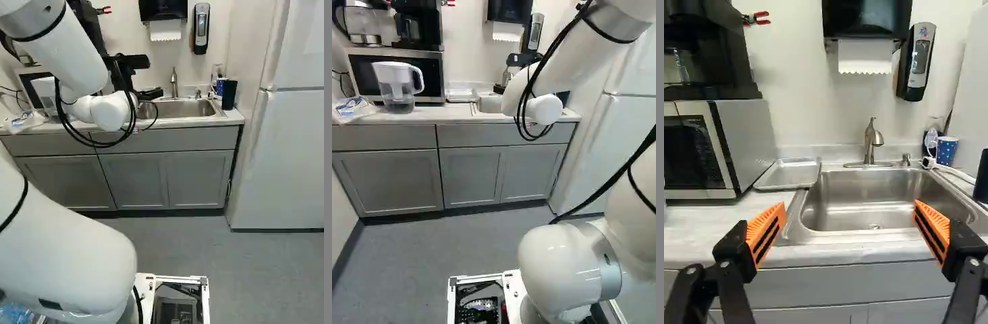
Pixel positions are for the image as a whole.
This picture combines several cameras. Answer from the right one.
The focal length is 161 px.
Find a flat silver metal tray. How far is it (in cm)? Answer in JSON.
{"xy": [788, 174], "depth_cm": 72.4}
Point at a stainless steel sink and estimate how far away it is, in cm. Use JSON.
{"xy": [861, 198], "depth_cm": 83.4}
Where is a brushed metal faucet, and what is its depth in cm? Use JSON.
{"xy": [873, 141], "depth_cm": 58.3}
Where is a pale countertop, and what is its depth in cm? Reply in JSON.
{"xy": [689, 233], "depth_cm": 40.6}
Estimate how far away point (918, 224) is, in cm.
16.7
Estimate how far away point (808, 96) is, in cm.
79.3
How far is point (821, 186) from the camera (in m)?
0.766
